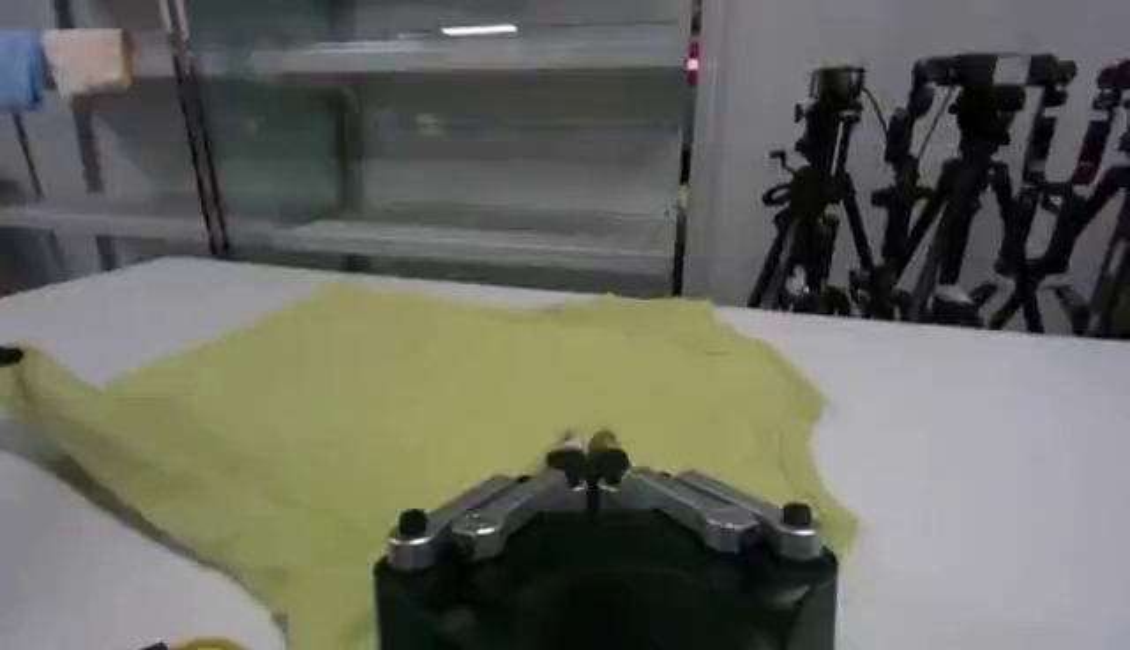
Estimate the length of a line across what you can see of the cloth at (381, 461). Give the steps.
Real size: about 44.2 cm
Endpoints: (136, 512), (800, 375)
Apparent size = sqrt((800 - 136)^2 + (512 - 375)^2) = 678 px
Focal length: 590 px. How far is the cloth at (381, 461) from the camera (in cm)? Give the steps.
Distance from the camera = focal length * real size / apparent size = 590 * 44.2 / 678 = 38.5 cm
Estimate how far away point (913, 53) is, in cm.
134.3
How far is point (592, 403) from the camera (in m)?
0.424
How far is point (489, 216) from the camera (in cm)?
142.8
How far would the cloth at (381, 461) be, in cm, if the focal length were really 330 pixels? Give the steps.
Distance from the camera = focal length * real size / apparent size = 330 * 44.2 / 678 = 21.5 cm
